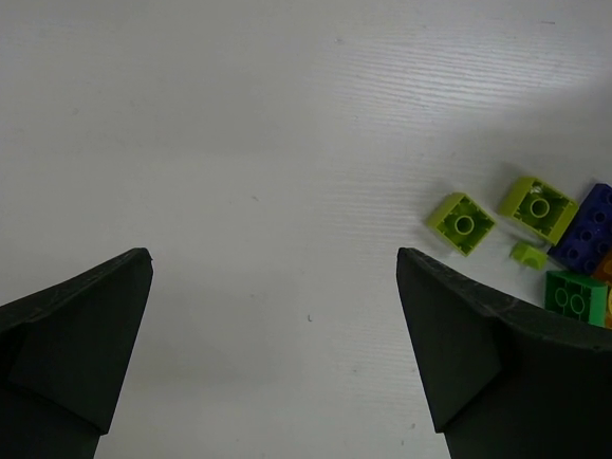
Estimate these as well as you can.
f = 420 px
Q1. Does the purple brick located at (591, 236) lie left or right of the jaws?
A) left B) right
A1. B

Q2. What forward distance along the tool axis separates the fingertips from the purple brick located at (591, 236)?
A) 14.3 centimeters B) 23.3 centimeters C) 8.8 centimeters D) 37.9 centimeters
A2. C

